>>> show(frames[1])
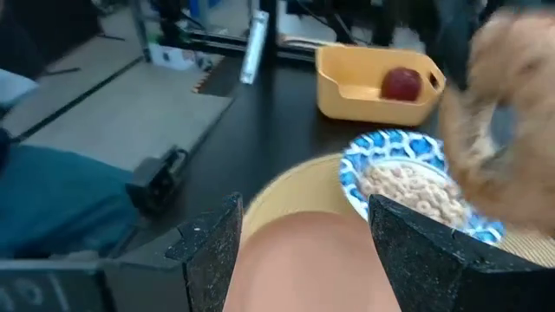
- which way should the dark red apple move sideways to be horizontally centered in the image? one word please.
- Left.
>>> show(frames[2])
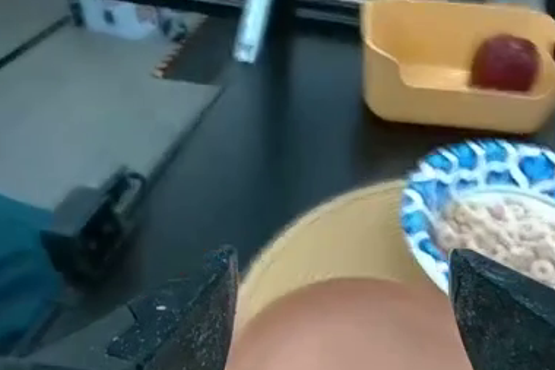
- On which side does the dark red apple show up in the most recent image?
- Right.
